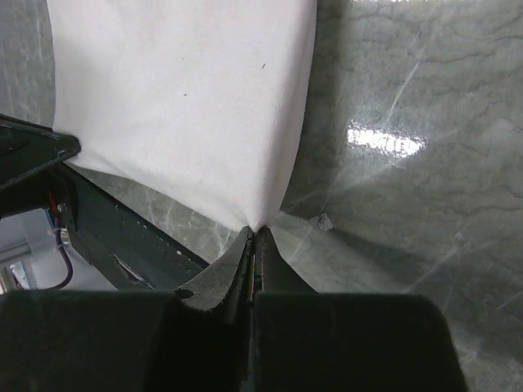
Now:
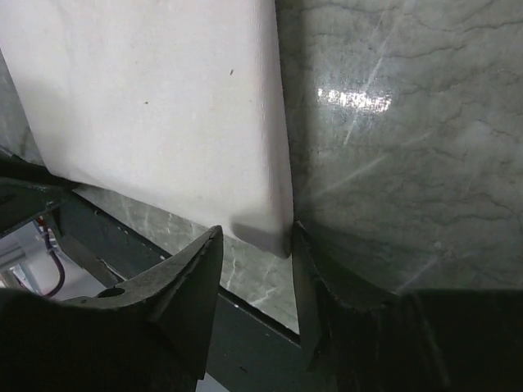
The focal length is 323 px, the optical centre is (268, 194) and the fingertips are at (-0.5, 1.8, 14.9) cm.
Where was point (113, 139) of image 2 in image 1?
[142, 125]
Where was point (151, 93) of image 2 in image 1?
[191, 86]
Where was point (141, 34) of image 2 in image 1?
[192, 35]
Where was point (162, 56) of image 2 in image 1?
[208, 53]
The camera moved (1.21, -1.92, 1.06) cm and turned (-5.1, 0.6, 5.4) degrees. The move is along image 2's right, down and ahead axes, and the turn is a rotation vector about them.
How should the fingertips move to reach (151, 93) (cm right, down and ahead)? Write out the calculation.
Same point in image 1: (191, 86)
Lens distortion: small
With the camera's turn undone = (191, 86) rotated by (5.1, -0.6, -5.4) degrees = (173, 61)
Parallax in y = 61 - 93 = -32 px
Pixels from centre = 61 - 194 = -133 px
Depth = (focal length * move down - pixels from centre * move ahead) / parallax = (323 * (-1.92) - (-133) * 1.06) / (-32) = (-620.16 - (-140.98)) / (-32) = -479.18 / (-32) = 15.0 cm
Right of the camera = (x - centre x) * depth / focal length = (151 - 268) * 15.0 / 323 = -5.4 cm
Down from the camera = (y - centre y) * depth / focal length = (93 - 194) * 15.0 / 323 = -4.7 cm
Offset = (right, down, depth) - fingertips = (-5.4, -4.7, 15.0) - (-0.5, 1.8, 14.9) = (-4.9, -6.5, 0.1) cm
Between the fingers? no
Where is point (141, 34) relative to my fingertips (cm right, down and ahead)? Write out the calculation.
Same point in image 1: (192, 35)
Lens distortion: small
With the camera's turn undone = (192, 35) rotated by (5.1, -0.6, -5.4) degrees = (168, 6)
Parallax in y = 6 - 34 = -28 px
Pixels from centre = 6 - 194 = -188 px
Depth = (focal length * move down - pixels from centre * move ahead) / parallax = (323 * (-1.92) - (-188) * 1.06) / (-28) = (-620.16 - (-199.28)) / (-28) = -420.88 / (-28) = 15.0 cm
Right of the camera = (x - centre x) * depth / focal length = (141 - 268) * 15.0 / 323 = -5.9 cm
Down from the camera = (y - centre y) * depth / focal length = (34 - 194) * 15.0 / 323 = -7.4 cm
Offset = (right, down, depth) - fingertips = (-5.9, -7.4, 15.0) - (-0.5, 1.8, 14.9) = (-5.4, -9.2, 0.1) cm
Between the fingers? no
